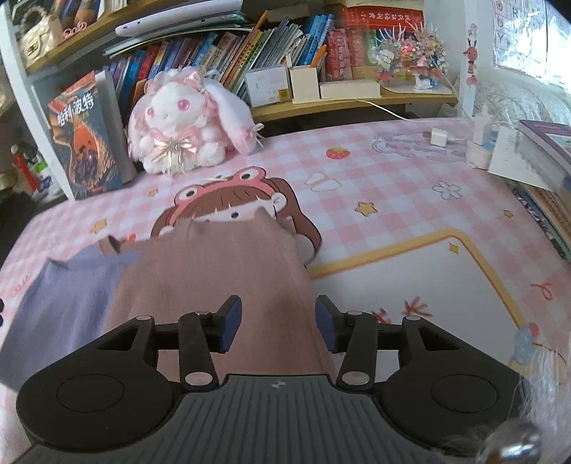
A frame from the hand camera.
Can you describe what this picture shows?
A black gripper reaches over a table with a pink checked, cartoon-patterned cover, where brown and blue cloths lie near a pink and white plush bunny and a shelf of books.

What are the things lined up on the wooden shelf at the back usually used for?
Most of them are books, which are used for reading.

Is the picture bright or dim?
Bright, with soft daylight

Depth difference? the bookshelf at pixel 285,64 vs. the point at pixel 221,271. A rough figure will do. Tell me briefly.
by 8 inches

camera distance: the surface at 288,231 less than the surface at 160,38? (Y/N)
Y

